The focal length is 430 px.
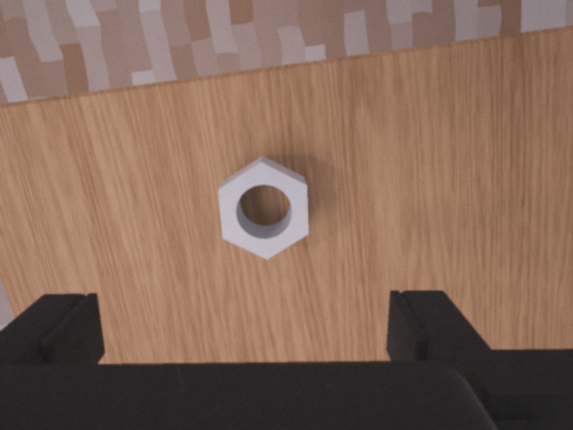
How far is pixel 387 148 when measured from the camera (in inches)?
7.96

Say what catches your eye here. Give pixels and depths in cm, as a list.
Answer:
- nut (259, 234): 19.7 cm

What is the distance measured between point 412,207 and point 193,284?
116 mm

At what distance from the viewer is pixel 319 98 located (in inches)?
7.70

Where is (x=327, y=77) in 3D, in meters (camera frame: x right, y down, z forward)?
(0.018, -0.062, 0.193)

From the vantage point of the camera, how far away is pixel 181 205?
20.8 cm

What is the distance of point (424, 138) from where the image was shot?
0.201 meters

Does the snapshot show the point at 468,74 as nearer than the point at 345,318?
Yes

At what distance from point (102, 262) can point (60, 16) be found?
38.81 inches

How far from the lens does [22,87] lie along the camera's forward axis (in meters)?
1.008

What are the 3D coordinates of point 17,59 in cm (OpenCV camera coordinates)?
(-62.4, -36.0, 99.2)

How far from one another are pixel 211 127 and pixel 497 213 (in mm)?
145

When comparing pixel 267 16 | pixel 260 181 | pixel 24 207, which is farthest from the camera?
pixel 267 16

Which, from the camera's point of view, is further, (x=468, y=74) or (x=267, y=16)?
(x=267, y=16)

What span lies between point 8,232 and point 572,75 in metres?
0.277

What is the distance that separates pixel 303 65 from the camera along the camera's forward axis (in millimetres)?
192

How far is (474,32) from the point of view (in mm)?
997

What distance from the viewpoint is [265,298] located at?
0.727 feet
